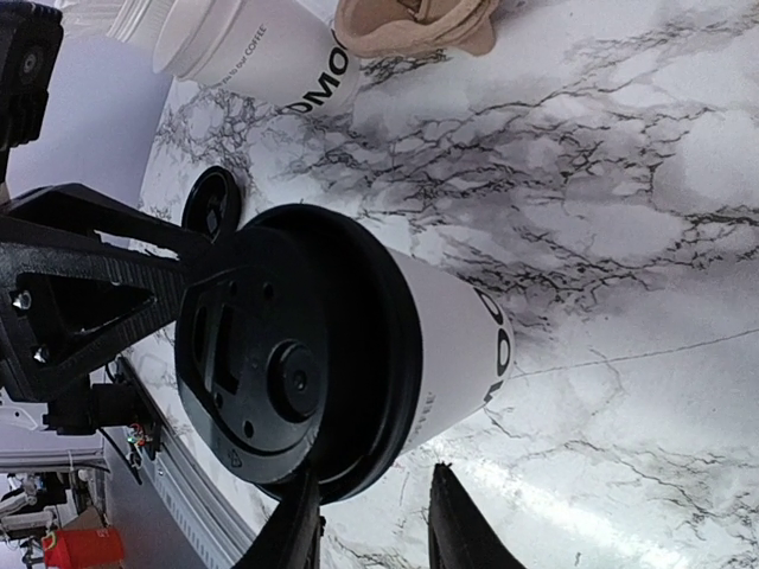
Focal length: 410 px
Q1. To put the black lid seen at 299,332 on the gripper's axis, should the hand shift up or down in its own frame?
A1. up

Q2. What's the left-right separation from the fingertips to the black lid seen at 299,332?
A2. left: 0.017 m

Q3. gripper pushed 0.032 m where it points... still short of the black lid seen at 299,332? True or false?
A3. false

